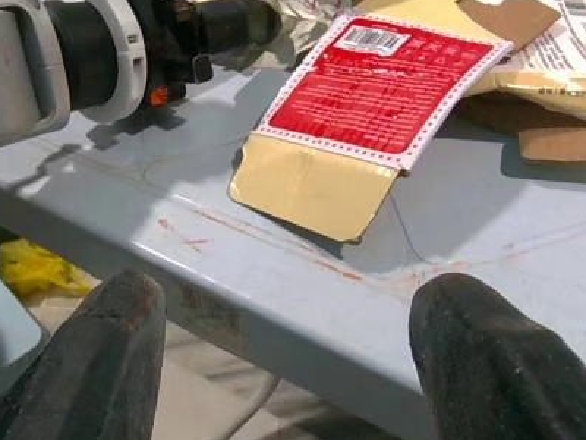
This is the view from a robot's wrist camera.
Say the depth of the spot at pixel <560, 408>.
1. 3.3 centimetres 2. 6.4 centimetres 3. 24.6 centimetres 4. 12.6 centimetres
2
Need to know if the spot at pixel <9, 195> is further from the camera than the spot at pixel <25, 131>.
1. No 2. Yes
2
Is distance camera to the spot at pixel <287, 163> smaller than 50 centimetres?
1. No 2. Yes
2
